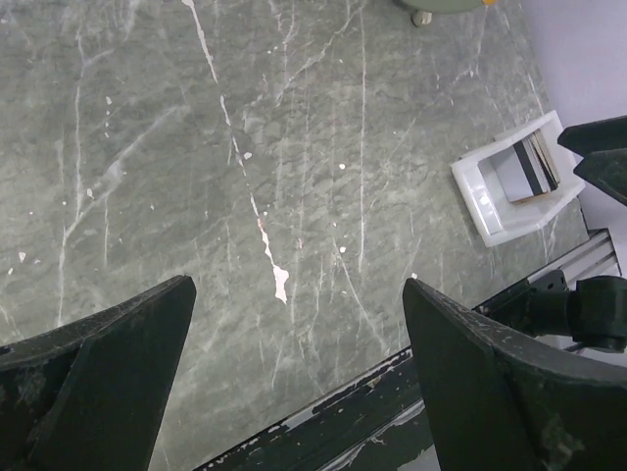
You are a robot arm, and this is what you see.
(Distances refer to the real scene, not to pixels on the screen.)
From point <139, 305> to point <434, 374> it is 89 millimetres.
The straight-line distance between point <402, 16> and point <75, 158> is 445 millimetres.
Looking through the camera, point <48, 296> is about 289 millimetres away.
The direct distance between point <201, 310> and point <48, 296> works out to 117 millimetres.
